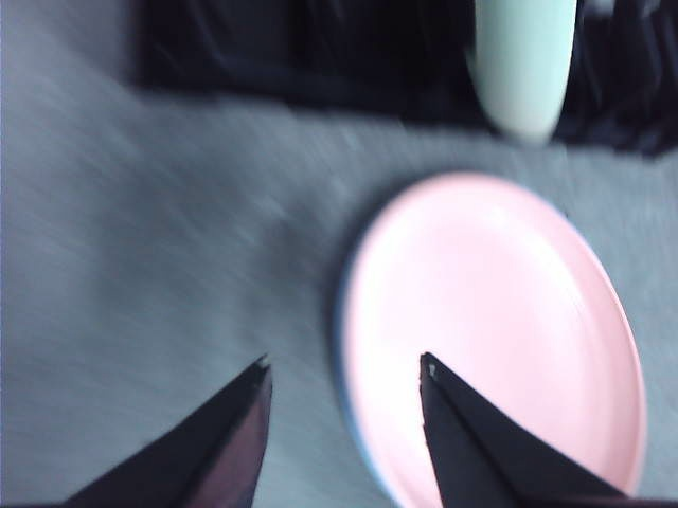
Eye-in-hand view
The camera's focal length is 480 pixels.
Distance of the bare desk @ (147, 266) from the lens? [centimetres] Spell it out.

twenty-two centimetres

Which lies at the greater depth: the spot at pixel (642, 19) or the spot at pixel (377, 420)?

the spot at pixel (642, 19)

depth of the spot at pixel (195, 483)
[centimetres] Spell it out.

seven centimetres

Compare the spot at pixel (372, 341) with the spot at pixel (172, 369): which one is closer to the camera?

the spot at pixel (172, 369)

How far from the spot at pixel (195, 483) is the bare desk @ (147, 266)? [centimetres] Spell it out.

seventeen centimetres

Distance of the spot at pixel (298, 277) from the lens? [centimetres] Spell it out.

twenty-five centimetres

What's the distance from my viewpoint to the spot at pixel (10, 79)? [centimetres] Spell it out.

twenty-two centimetres

